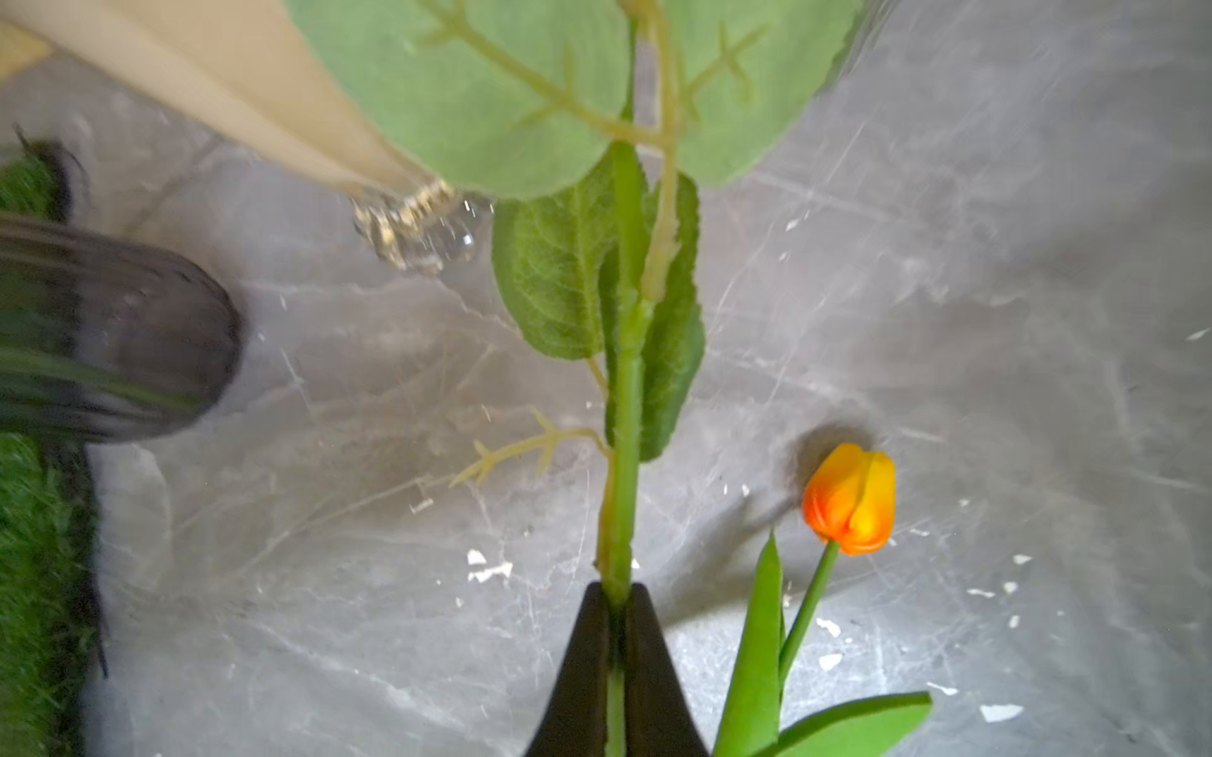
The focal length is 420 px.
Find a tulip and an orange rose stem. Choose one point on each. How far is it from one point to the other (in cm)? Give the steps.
Tulip: at (852, 487), depth ≈ 18.2 cm
Orange rose stem: at (814, 592), depth ≈ 18.9 cm
Difference in the image plane ≈ 4.8 cm
Depth difference = 18.9 - 18.2 = 0.7 cm
Total distance = √(difference in the image plane² + depth difference²) = √(4.8² + 0.7²) = 4.9 cm
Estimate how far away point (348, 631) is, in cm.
22.0
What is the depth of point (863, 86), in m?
0.23
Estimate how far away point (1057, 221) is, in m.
0.21
